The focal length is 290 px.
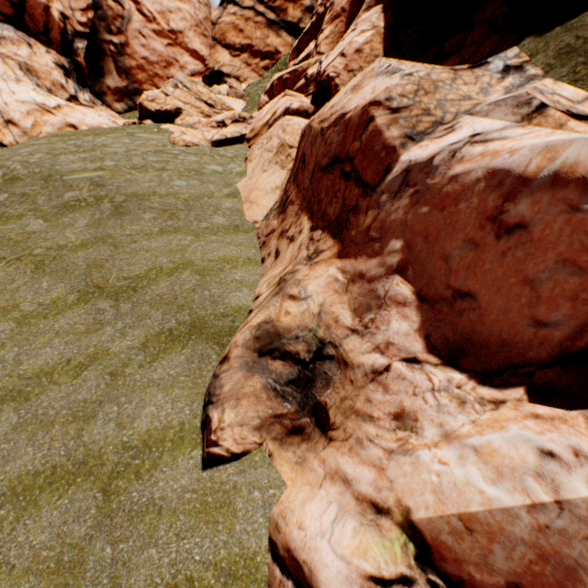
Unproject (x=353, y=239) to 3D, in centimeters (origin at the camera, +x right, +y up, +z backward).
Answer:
(156, 144, -773)

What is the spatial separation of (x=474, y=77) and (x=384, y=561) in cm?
970

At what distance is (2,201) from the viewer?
1451 cm

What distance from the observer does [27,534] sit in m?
6.34

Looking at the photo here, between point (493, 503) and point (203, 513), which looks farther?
point (203, 513)

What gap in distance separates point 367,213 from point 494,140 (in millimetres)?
2883

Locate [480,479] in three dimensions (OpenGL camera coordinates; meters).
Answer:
(2.67, -2.66, -4.22)

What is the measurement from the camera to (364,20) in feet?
62.5

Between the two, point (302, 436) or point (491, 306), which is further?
point (302, 436)

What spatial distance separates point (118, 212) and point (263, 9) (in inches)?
1579

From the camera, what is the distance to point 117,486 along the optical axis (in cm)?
664

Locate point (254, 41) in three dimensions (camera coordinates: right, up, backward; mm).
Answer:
(-5140, 32436, -37812)

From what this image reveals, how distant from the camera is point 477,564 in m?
4.05

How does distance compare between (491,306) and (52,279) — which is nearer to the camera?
(491,306)

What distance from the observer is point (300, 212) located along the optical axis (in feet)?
33.2

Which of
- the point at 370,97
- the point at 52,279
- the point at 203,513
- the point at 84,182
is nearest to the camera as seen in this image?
the point at 203,513

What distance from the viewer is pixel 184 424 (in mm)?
7520

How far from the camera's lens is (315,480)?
619 centimetres

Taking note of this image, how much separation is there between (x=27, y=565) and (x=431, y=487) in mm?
8096

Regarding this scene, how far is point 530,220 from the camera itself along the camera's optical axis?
14.6 feet

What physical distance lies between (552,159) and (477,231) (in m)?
1.34

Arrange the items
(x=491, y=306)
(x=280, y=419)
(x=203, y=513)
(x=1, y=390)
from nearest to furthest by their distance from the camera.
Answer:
(x=491, y=306) < (x=203, y=513) < (x=280, y=419) < (x=1, y=390)

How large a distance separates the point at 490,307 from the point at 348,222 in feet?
13.4
